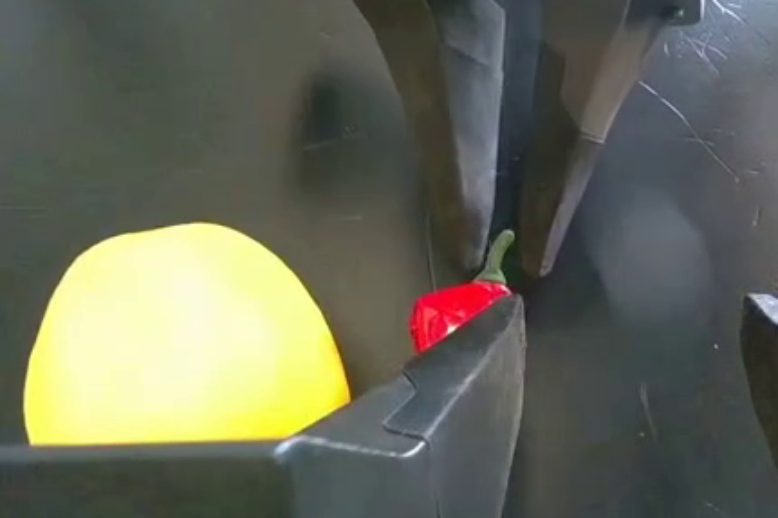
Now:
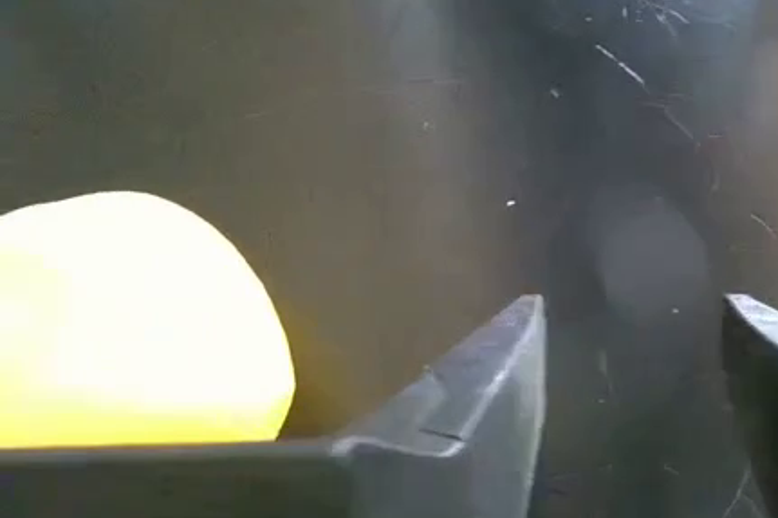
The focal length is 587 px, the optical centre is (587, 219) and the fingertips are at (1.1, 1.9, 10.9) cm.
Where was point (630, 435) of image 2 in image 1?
[670, 468]
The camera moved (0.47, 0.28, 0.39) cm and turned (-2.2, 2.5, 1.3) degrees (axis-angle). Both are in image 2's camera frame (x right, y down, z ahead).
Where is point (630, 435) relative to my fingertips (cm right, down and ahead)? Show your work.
In image 1: (670, 468)
Lens distortion: small
With the camera's turn undone = (670, 468) rotated by (2.2, -2.5, -1.3) degrees = (648, 439)
Shift in x = 648 - 630 = 18 px
Pixels from centre = 648 - 587 = 61 px
Depth = (focal length · move right - pixels from centre · move ahead) / shift = (587 · 0.47 - 61 · 0.39) / 18 = (275.89 - 23.79) / 18 = 252.1 / 18 = 14.0 cm
Right of the camera = (x - centre x) · depth / focal length = (630 - 587) · 14.0 / 587 = 1.0 cm
Down from the camera = (y - centre y) · depth / focal length = (435 - 219) · 14.0 / 587 = 5.2 cm
Offset = (right, down, depth) - fingertips = (1.0, 5.2, 14.0) - (1.1, 1.9, 10.9) = (-0.1, 3.3, 3.1) cm
Between the fingers? no
